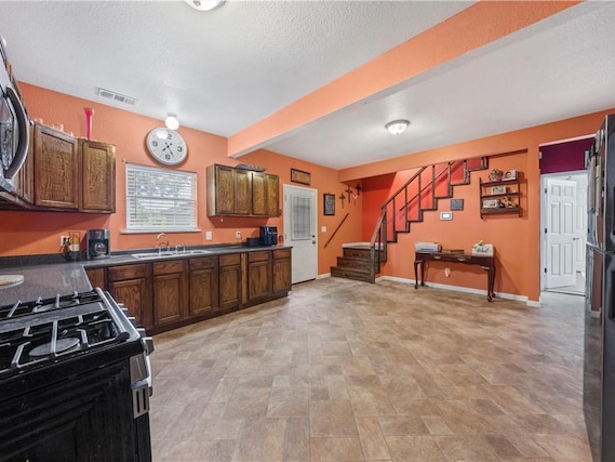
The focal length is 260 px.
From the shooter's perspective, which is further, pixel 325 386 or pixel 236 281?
pixel 236 281

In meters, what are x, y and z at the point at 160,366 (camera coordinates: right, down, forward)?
(-1.30, 1.20, 2.27)

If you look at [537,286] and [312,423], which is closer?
[312,423]

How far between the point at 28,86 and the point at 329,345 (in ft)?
13.3

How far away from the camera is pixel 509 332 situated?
2.95m

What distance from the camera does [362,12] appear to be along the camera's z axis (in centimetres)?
182

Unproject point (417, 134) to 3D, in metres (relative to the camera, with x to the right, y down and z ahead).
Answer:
(1.76, -1.53, 4.10)

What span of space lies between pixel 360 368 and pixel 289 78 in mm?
2833

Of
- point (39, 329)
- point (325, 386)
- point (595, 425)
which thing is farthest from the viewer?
point (325, 386)

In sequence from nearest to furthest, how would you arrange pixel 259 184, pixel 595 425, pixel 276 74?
pixel 595 425 → pixel 276 74 → pixel 259 184

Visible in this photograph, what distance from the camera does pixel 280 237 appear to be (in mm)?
5132

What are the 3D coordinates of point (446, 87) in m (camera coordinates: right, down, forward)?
(1.47, -1.52, 2.72)

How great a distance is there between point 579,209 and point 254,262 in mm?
6227

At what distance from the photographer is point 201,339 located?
283 cm

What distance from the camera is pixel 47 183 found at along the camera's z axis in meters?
2.40

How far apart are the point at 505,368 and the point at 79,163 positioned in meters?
4.51

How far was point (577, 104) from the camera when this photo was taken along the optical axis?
3.10 m

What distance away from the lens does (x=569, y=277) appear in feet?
16.6

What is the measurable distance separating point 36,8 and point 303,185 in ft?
14.0

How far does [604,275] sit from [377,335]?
206cm

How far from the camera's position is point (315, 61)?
2323mm

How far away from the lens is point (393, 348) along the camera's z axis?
8.47 feet

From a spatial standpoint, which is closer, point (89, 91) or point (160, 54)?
point (160, 54)
